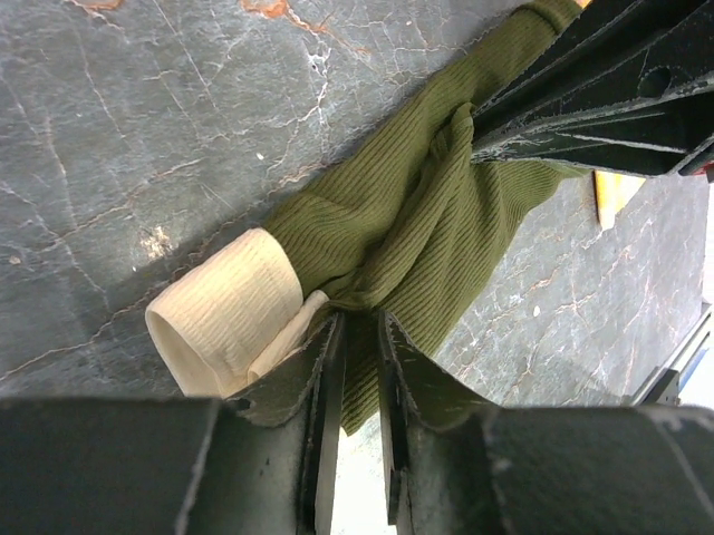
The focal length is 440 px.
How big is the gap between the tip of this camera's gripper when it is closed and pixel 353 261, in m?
0.02

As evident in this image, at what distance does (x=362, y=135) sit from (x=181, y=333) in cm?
9.5

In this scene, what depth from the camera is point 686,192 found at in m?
0.48

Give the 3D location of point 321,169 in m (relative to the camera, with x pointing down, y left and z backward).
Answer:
(-0.034, 0.014, -0.149)

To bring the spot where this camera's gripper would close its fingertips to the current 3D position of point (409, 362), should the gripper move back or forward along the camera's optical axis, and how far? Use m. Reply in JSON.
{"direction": "back", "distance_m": 0.050}

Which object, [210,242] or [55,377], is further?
[210,242]

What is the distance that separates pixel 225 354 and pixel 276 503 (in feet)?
0.20

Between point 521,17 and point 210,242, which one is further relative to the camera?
point 521,17

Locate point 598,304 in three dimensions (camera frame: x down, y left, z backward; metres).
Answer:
(0.027, -0.180, -0.332)

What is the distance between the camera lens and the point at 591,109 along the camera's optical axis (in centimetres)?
13.8

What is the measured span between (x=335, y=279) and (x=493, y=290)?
11.3cm

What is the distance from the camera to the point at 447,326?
0.564 ft

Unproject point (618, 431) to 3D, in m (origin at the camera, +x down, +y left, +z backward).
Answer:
(0.012, -0.019, -0.033)

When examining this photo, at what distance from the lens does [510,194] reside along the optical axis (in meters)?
0.21

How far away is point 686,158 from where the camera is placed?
153 millimetres

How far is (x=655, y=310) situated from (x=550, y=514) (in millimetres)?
500

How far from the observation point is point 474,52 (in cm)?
19.2

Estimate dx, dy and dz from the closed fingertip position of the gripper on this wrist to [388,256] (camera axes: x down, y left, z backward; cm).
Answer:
(-2.3, -1.1, -0.5)

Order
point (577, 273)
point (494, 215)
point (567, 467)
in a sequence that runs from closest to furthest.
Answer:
point (567, 467)
point (494, 215)
point (577, 273)

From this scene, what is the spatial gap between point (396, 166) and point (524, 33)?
0.348ft

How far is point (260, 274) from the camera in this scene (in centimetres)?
12.0

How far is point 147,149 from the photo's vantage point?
0.11 meters

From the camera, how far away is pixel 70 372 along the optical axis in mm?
105

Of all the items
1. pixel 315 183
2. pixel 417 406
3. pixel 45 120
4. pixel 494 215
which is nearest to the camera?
pixel 417 406

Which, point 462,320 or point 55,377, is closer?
point 55,377

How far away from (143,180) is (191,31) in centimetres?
4.2

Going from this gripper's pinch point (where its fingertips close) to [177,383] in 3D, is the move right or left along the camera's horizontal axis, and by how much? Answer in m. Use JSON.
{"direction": "left", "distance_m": 0.051}
